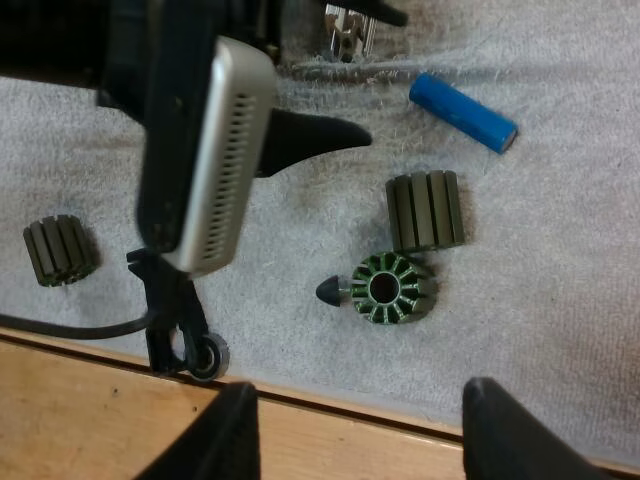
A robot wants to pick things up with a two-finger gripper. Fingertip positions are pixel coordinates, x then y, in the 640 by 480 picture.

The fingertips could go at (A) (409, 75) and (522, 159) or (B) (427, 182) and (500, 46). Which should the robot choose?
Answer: A

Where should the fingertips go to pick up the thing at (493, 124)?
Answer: [[443, 144], [484, 84]]

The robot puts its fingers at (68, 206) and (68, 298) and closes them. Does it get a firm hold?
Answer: Yes

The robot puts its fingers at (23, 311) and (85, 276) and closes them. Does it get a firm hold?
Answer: No

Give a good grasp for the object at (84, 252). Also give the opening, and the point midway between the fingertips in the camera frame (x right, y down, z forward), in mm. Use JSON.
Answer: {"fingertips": [[64, 302], [73, 203]], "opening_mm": 75, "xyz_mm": [-195, 2, 462]}

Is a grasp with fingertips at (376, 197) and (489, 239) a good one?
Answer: Yes

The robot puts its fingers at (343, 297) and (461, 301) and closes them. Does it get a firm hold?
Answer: Yes

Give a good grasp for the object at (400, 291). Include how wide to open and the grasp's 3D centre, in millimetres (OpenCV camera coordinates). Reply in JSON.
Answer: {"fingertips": [[384, 175], [458, 309]], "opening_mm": 90, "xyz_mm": [54, -6, 353]}

